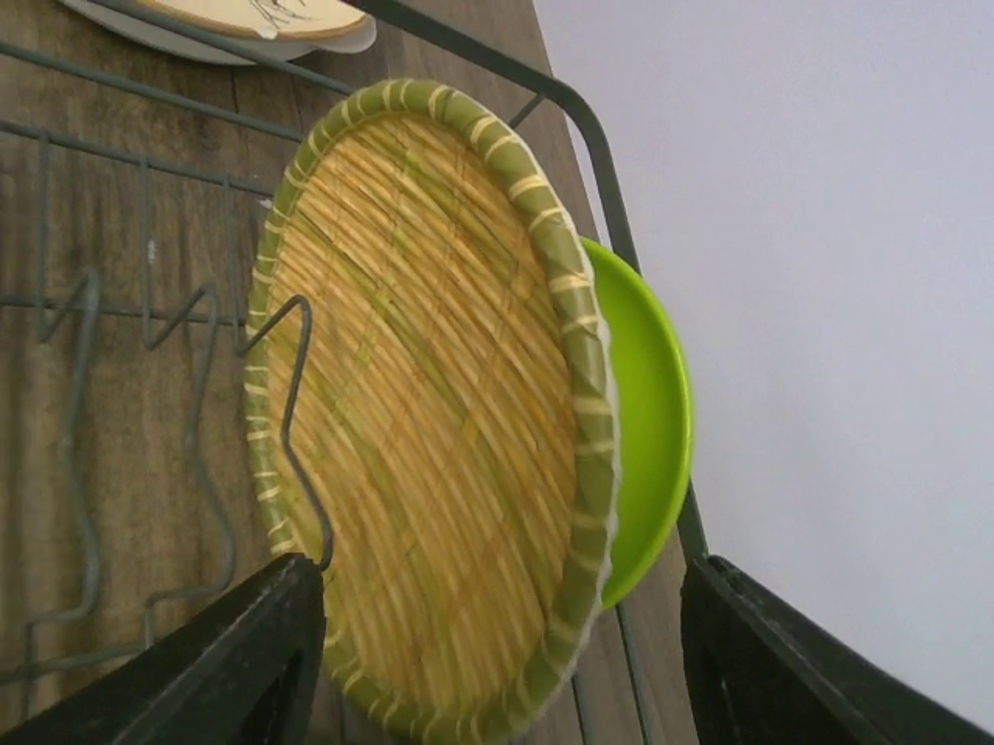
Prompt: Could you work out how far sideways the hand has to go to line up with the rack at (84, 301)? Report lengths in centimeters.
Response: Should be 15.2 cm left.

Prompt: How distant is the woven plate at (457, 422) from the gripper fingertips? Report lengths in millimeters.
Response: roughly 68 mm

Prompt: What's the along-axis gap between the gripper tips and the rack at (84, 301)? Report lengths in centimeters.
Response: That'd be 13.4 cm.

